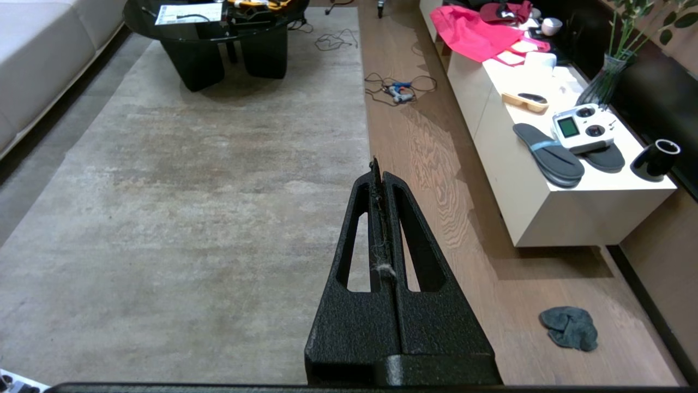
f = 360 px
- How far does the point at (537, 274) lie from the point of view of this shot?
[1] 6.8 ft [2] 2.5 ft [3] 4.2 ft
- [3] 4.2 ft
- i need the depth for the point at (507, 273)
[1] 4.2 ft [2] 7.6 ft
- [1] 4.2 ft
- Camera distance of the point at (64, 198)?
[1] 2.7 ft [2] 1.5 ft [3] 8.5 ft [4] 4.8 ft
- [4] 4.8 ft
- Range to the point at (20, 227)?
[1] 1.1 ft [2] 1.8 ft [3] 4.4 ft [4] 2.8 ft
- [3] 4.4 ft
